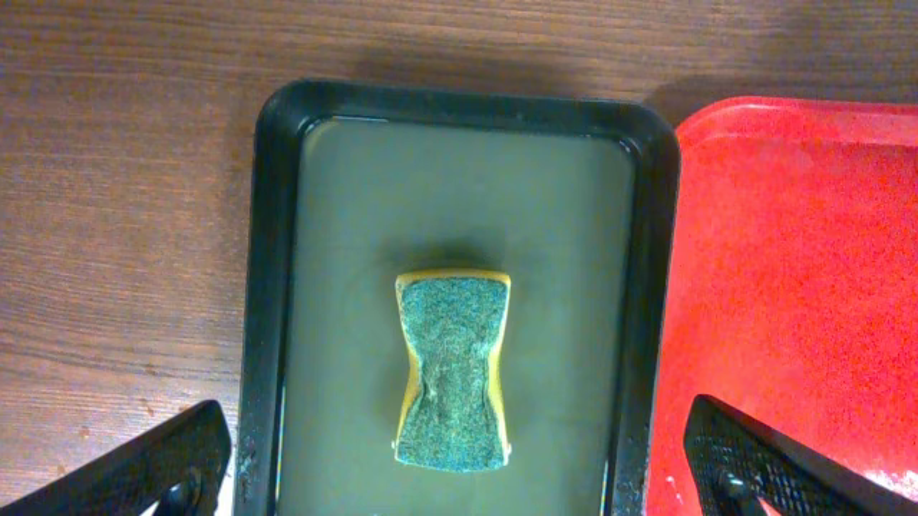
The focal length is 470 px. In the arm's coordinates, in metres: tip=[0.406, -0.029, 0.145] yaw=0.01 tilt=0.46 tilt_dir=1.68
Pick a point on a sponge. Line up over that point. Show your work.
Sponge: pixel (453, 300)
Where the gripper would land: (471, 331)
Error right in the image ≈ -0.009 m
Error up in the image ≈ 0.014 m
Image right, in the arm's axes = (cos(yaw), sin(yaw)) = (cos(0.01), sin(0.01)) = (1.000, 0.010)
Image up, in the arm's axes = (-sin(yaw), cos(yaw)) = (-0.010, 1.000)
Move = error right × image right + error up × image up = -0.009 × (1.000, 0.010) + 0.014 × (-0.010, 1.000) = (-0.009, 0.014) m
Target = tip + move = (0.406, -0.029) + (-0.009, 0.014) = (0.397, -0.015) m
Distance to move = √((-0.009)² + 0.014²) = 0.017 m
Lined up to begin with (within 0.02 m)? 0.017 < 0.02, so yes
